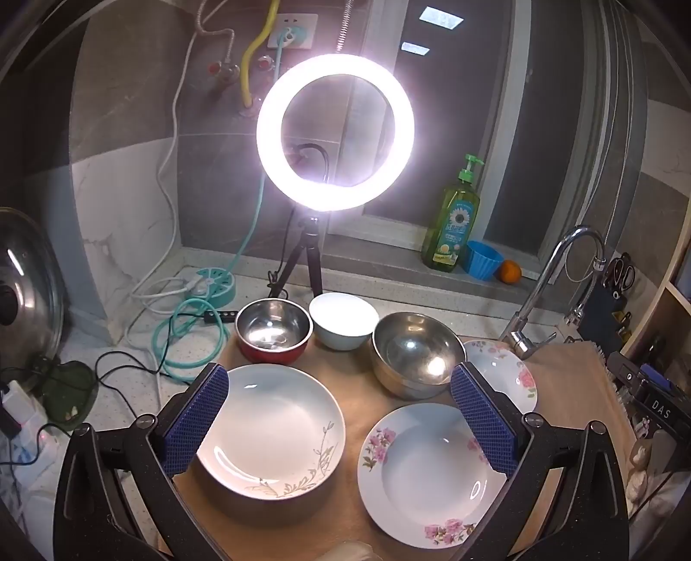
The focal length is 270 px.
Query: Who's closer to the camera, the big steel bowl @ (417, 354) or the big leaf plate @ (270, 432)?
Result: big leaf plate
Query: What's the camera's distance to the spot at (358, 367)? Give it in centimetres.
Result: 39.8
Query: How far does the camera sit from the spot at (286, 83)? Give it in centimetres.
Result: 27.7
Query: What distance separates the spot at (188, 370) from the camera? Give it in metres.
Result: 0.361
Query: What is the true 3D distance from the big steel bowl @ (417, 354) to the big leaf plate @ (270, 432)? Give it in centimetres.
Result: 24.9
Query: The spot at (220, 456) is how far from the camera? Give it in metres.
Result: 0.229
